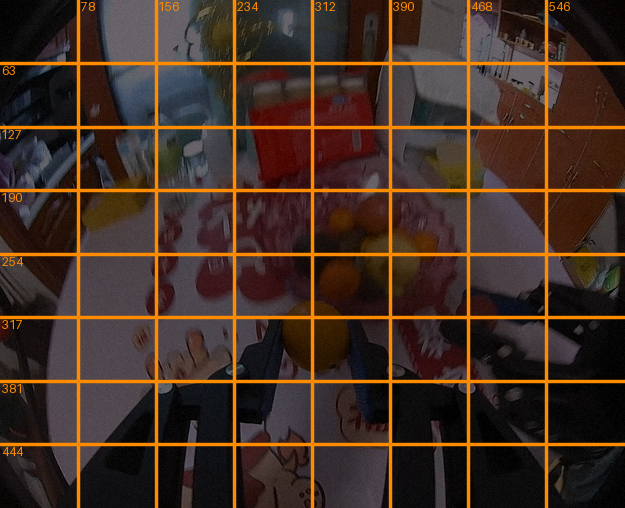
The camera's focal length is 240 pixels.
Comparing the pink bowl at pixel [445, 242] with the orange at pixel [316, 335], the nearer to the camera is the orange.
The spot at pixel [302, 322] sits 10.7 cm from the camera.
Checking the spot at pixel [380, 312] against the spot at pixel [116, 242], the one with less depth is the spot at pixel [380, 312].
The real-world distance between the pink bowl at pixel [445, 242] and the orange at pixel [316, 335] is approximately 27.6 cm.
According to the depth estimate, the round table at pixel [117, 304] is 30.0 cm from the camera.
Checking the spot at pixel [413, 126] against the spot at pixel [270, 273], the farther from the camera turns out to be the spot at pixel [413, 126].
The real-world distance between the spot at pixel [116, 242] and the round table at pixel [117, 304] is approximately 16.4 cm.
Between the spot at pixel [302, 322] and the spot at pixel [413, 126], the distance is 49.3 cm.
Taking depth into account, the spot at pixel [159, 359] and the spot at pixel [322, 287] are 23.8 cm apart.
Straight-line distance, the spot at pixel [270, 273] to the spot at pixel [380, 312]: 17.1 cm.
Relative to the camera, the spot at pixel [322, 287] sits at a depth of 25.2 cm.
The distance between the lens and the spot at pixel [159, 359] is 25.7 cm.
